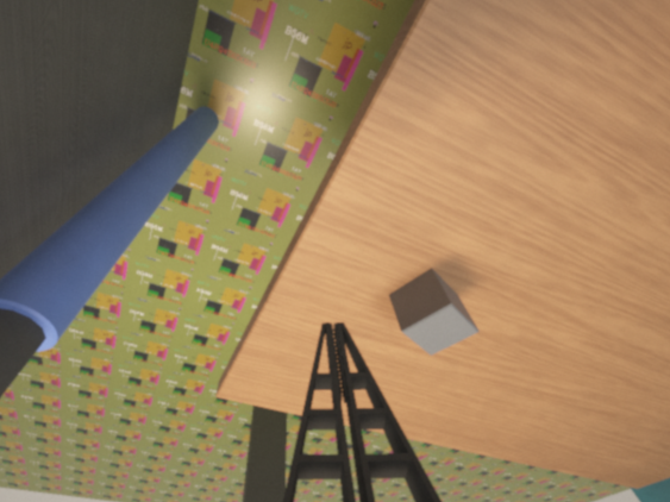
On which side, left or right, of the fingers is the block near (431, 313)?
right
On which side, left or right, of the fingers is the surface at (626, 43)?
right
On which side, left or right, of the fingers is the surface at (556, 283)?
right
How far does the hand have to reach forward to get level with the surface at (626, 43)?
Roughly 15 cm.
